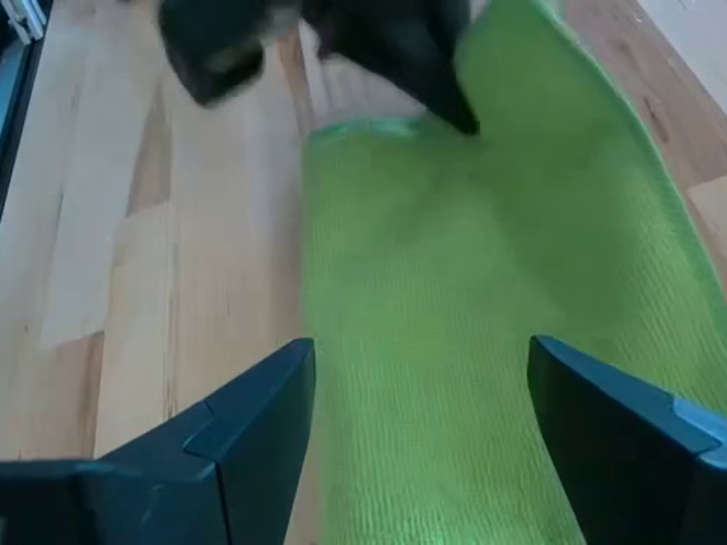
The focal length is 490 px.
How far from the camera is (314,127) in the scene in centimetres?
27.7

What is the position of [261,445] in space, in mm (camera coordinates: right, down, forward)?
(-15, 26, 72)

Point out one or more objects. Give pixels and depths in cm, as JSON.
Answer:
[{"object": "towel", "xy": [492, 318], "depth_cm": 19.0}]

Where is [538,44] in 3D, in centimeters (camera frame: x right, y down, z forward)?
(7.1, -9.2, 19.6)

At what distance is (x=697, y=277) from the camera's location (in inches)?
6.70

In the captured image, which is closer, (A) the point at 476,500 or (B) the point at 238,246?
(A) the point at 476,500

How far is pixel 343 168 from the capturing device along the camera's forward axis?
249 millimetres

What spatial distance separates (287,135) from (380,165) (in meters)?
0.070

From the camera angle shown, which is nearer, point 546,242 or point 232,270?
point 546,242

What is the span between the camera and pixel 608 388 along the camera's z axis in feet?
0.251

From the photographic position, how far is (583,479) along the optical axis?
0.268ft

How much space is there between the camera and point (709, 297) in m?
0.167

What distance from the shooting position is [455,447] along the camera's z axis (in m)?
0.175

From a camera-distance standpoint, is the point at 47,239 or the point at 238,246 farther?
the point at 47,239

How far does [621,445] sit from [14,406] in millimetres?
291

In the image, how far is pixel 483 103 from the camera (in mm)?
214

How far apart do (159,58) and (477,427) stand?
342 mm

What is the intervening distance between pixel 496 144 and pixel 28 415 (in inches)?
10.48
